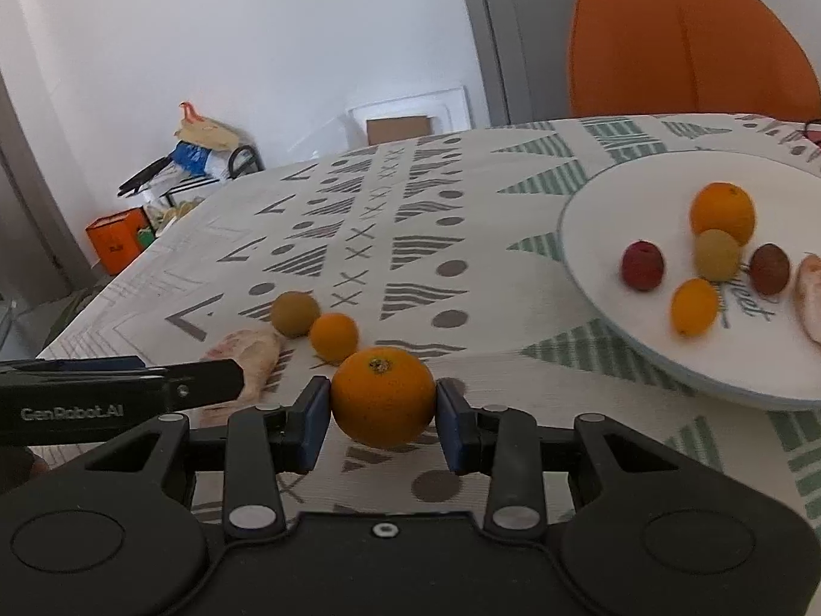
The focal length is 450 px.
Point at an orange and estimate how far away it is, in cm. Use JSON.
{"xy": [384, 392], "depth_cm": 12.4}
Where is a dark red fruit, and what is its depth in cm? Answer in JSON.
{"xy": [641, 267], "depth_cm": 19.2}
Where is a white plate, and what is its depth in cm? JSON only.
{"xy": [755, 356], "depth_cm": 14.5}
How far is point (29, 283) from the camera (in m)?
2.171
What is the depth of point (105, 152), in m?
2.031
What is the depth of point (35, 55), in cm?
171.7
